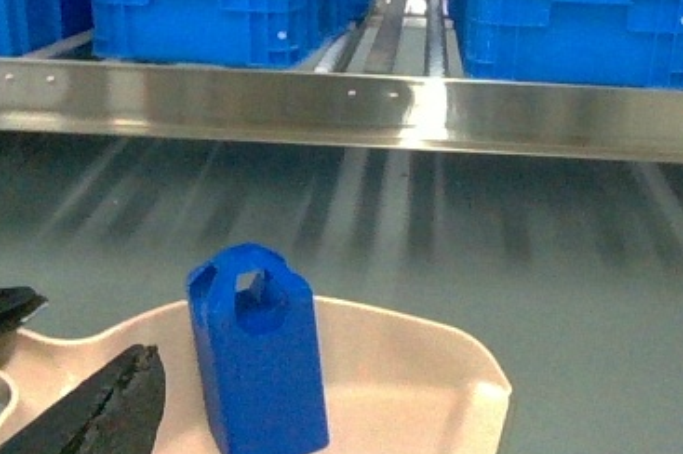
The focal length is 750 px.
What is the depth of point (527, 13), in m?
0.996
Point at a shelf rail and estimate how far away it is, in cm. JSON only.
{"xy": [382, 116], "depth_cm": 99.6}
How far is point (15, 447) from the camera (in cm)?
7.7
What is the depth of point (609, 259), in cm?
117.4
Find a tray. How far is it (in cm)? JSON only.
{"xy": [401, 447], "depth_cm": 32.1}
